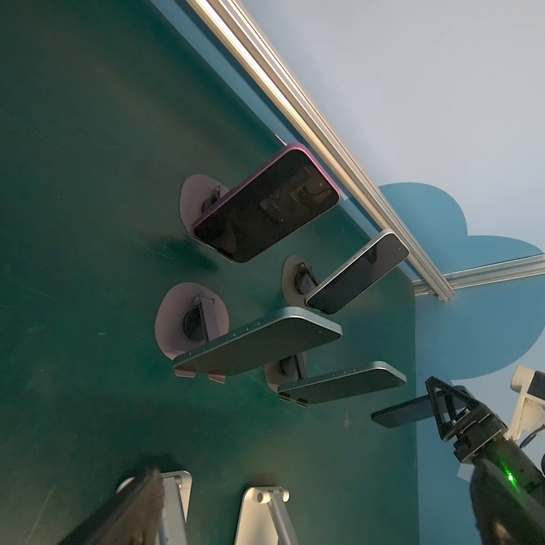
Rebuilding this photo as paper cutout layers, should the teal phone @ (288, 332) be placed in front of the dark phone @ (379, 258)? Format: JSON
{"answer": "yes"}

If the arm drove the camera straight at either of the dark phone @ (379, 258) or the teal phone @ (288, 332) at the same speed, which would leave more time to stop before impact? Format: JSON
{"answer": "the dark phone"}

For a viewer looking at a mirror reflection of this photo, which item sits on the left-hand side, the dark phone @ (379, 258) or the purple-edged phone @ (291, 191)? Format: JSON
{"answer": "the dark phone"}

